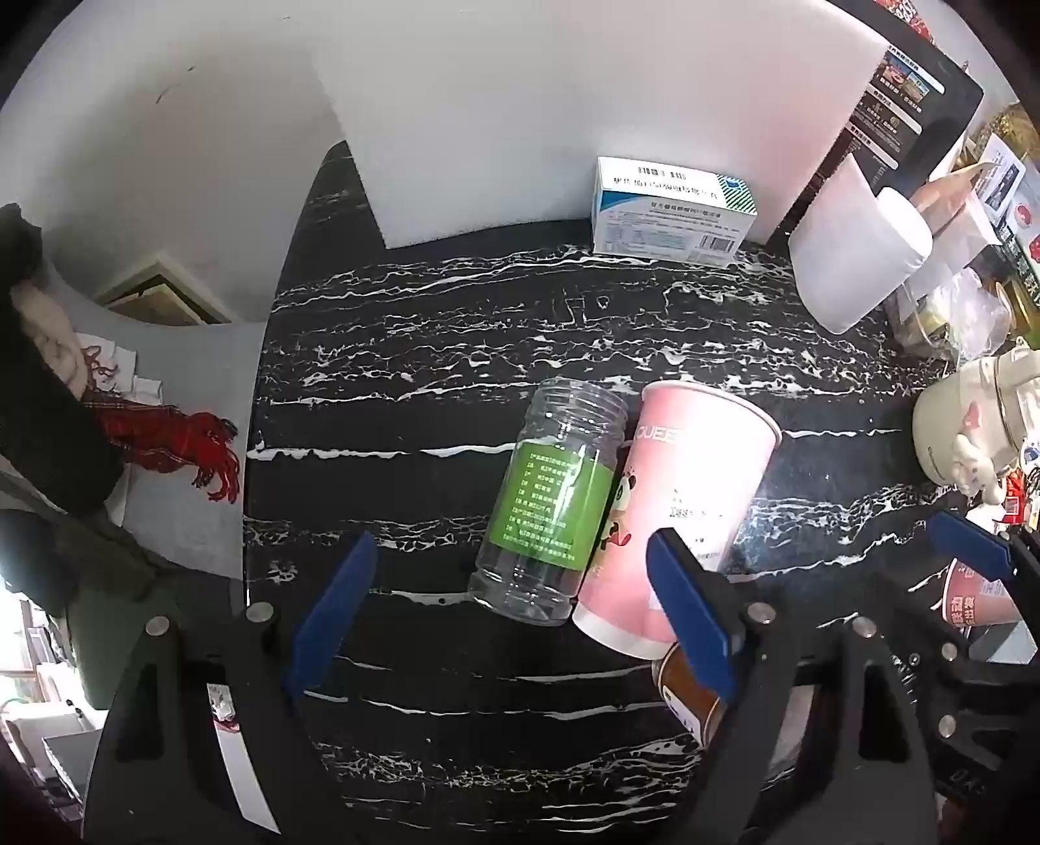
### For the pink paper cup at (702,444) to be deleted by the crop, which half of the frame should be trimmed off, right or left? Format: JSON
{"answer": "right"}

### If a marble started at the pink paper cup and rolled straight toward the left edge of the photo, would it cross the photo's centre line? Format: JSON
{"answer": "yes"}

